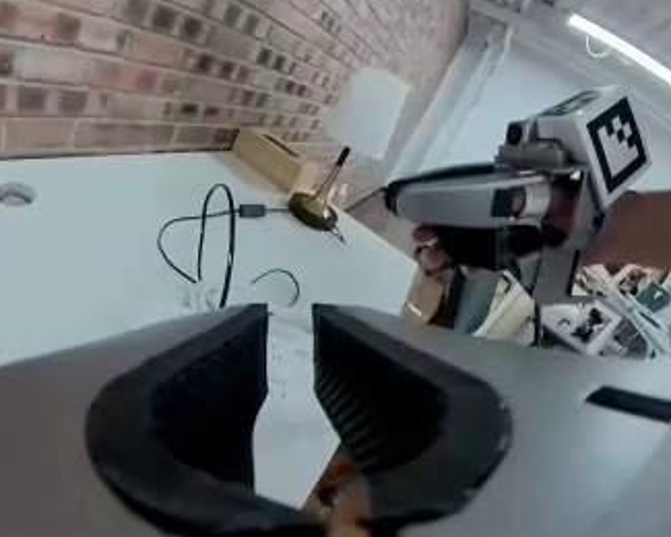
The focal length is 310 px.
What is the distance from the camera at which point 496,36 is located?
8.322 ft

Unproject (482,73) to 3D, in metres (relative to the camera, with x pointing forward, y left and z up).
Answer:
(2.930, -1.759, 2.061)

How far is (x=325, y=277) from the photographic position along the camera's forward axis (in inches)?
23.25

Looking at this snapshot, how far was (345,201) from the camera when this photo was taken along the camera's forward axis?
259.6 cm

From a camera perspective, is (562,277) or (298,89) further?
(298,89)

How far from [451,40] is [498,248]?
10.479 ft

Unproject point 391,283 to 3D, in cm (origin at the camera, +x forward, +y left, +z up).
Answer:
(70.6, -12.1, -3.6)

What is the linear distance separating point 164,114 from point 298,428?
1.982 ft

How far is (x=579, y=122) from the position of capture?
165mm

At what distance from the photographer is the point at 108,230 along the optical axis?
14.78 inches

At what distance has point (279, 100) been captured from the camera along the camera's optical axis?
2.771 ft

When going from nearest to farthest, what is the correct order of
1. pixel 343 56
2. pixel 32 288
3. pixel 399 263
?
pixel 32 288, pixel 399 263, pixel 343 56

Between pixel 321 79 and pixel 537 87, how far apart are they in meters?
3.273

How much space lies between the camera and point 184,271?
413 millimetres

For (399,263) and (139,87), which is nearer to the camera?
(139,87)

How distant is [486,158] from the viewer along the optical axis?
10.862 ft

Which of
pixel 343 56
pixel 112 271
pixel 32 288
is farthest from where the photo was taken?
pixel 343 56

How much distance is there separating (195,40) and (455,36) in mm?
3099

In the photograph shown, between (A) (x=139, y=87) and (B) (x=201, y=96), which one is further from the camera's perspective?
(B) (x=201, y=96)

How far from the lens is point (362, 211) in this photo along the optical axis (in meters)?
3.273

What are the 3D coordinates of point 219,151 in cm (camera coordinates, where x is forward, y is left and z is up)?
(76.9, 31.7, 30.8)

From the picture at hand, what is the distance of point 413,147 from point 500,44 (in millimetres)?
1566

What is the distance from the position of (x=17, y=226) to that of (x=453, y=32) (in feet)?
10.893
